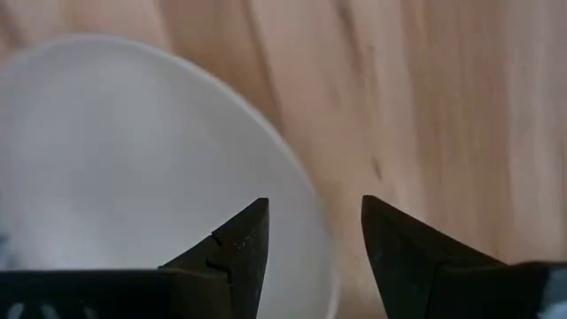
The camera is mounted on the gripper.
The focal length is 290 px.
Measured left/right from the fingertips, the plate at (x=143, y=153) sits 4 inches left.
